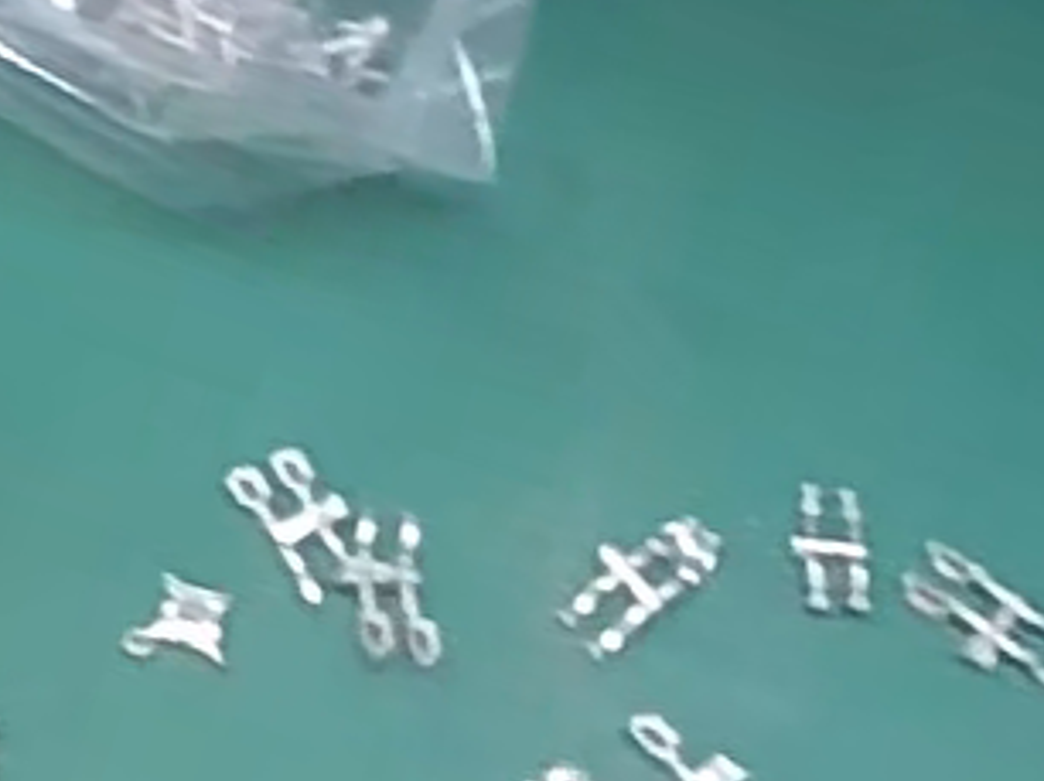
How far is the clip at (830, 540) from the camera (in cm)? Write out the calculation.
Endpoints: (827, 484), (832, 614)
True span ≈ 2.6 cm
Span in pixels = sqrt((832 - 827)^2 + (614 - 484)^2) = 130 px
Focal length ≈ 2020 px
Depth = focal length * true span / span in pixels = 2020 * 2.6 / 130 = 40.4 cm
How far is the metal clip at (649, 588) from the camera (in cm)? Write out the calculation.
Endpoints: (570, 631), (703, 523)
True span ≈ 3.4 cm
Span in pixels = sqrt((703 - 570)^2 + (631 - 523)^2) = 171 px
Depth = focal length * true span / span in pixels = 2020 * 3.4 / 171 = 40.2 cm
